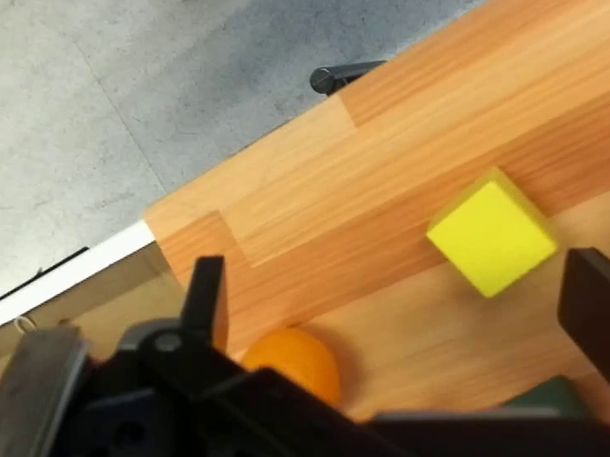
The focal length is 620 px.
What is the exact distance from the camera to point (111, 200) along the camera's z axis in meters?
0.954

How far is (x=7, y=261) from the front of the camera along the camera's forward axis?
1.061 metres

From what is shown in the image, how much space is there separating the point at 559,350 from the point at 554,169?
0.067 meters

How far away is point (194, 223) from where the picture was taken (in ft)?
0.857

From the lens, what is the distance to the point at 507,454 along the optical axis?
3.50 inches

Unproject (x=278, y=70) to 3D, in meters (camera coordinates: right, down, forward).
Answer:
(-0.035, -0.208, 0.807)

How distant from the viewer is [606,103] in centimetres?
19.7

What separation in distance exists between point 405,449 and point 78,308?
0.365 m

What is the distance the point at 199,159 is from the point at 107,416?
31.14 inches

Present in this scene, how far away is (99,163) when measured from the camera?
944 millimetres

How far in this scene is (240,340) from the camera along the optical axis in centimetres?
26.9

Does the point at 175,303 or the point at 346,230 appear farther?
the point at 175,303

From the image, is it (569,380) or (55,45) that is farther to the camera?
(55,45)

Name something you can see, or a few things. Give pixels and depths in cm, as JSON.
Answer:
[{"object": "yellow block", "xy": [493, 237], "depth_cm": 19.5}, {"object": "plastic orange", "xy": [299, 360], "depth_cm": 23.7}]

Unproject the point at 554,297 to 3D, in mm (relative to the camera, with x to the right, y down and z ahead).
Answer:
(88, 24, 221)

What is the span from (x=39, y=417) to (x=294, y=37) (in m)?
0.749

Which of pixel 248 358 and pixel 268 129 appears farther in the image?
pixel 268 129

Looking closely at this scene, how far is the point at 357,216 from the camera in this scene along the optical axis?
0.774ft
